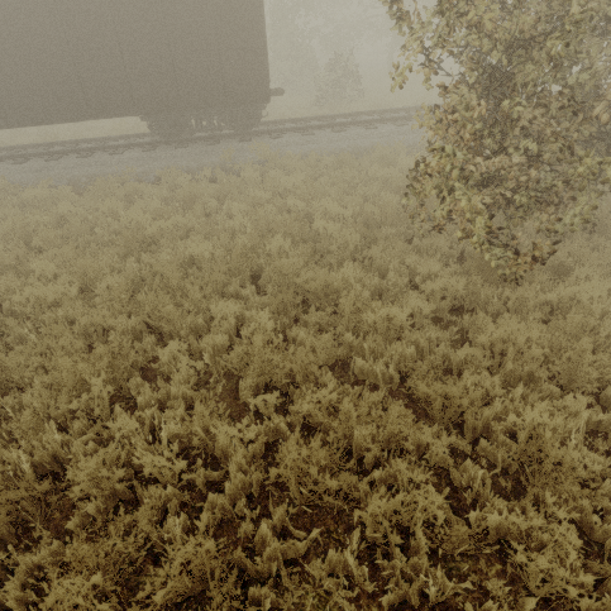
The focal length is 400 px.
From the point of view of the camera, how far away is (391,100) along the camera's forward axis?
1889cm

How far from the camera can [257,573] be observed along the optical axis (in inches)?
123

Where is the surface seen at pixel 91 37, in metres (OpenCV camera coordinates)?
(-5.74, -7.17, 10.63)

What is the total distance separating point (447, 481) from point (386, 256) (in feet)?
13.0

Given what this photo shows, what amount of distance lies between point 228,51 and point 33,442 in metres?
11.2

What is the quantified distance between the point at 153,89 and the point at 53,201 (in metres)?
4.28

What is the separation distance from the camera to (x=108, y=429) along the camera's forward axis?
4411mm

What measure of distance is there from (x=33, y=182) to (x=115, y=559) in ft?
39.4

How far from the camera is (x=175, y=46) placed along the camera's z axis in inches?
434

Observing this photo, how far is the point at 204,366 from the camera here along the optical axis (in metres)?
5.24

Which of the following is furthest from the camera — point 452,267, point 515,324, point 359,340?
point 452,267

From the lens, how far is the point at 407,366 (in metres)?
4.71

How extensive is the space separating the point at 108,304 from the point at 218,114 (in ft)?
28.8

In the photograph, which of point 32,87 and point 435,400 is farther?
point 32,87

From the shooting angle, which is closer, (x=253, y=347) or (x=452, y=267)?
(x=253, y=347)

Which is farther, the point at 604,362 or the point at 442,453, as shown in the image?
the point at 604,362

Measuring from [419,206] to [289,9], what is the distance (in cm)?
2398

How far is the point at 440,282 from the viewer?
18.6ft

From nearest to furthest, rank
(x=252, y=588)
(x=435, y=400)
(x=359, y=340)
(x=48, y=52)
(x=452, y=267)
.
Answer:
(x=252, y=588), (x=435, y=400), (x=359, y=340), (x=452, y=267), (x=48, y=52)

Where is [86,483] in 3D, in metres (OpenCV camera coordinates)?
(-1.96, 1.60, 3.49)

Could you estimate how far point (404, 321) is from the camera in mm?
5110

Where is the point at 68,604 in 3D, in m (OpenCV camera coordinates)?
(-1.61, 2.03, 2.64)

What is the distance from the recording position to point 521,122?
17.3 ft
